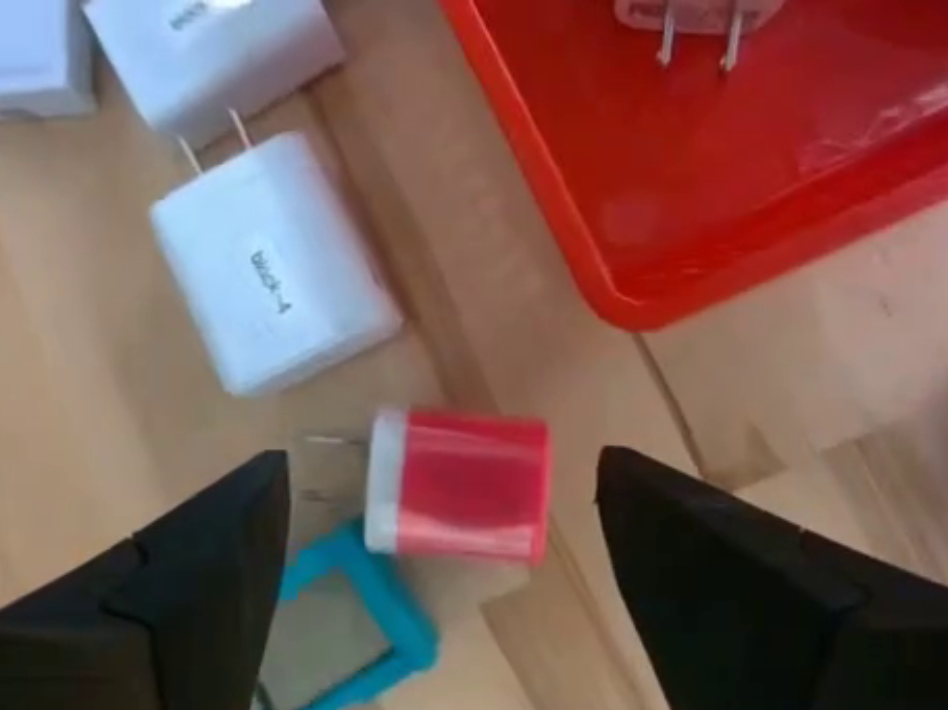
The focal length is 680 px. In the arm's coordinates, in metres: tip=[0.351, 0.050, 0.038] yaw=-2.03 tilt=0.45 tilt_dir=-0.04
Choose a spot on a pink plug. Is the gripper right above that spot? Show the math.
Pink plug: at (457, 486)
Going straight down, the gripper lands at: (471, 470)
Offset right in the image ~ -0.003 m
Offset up in the image ~ -0.004 m
Image right, in the arm's axes = (cos(yaw), sin(yaw)) = (cos(-2.03), sin(-2.03)) = (-0.443, -0.896)
Image up, in the arm's axes = (-sin(yaw), cos(yaw)) = (0.896, -0.443)
Move = offset right * image right + offset up * image up = -0.003 * (-0.443, -0.896) + (-0.004) * (0.896, -0.443) = (-0.002, 0.004) m
Target = tip + move = (0.351, 0.050) + (-0.002, 0.004) = (0.349, 0.054) m
Length of the move = sqrt((-0.002)**2 + 0.004**2) = 0.004 m
Lined up (within 0.02 m)? 0.004 < 0.02, so yes
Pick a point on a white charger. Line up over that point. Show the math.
White charger: at (276, 290)
Going straight down, the gripper lands at: (471, 470)
Offset right in the image ~ -0.039 m
Offset up in the image ~ 0.036 m
Image right, in the arm's axes = (cos(yaw), sin(yaw)) = (cos(-2.03), sin(-2.03)) = (-0.443, -0.896)
Image up, in the arm's axes = (-sin(yaw), cos(yaw)) = (0.896, -0.443)
Move = offset right * image right + offset up * image up = -0.039 * (-0.443, -0.896) + 0.036 * (0.896, -0.443) = (0.050, 0.019) m
Target = tip + move = (0.351, 0.050) + (0.050, 0.019) = (0.401, 0.069) m
Length of the move = sqrt(0.050**2 + 0.019**2) = 0.053 m
Lined up already (within 0.02 m)? 0.053 >= 0.02, so no
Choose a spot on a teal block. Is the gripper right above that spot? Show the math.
Teal block: at (332, 646)
Going straight down, the gripper lands at: (471, 470)
Offset right in the image ~ -0.031 m
Offset up in the image ~ -0.041 m
Image right, in the arm's axes = (cos(yaw), sin(yaw)) = (cos(-2.03), sin(-2.03)) = (-0.443, -0.896)
Image up, in the arm's axes = (-sin(yaw), cos(yaw)) = (0.896, -0.443)
Move = offset right * image right + offset up * image up = -0.031 * (-0.443, -0.896) + (-0.041) * (0.896, -0.443) = (-0.023, 0.046) m
Target = tip + move = (0.351, 0.050) + (-0.023, 0.046) = (0.328, 0.096) m
Length of the move = sqrt((-0.023)**2 + 0.046**2) = 0.051 m
Lined up (within 0.02 m)? 0.051 >= 0.02, so no
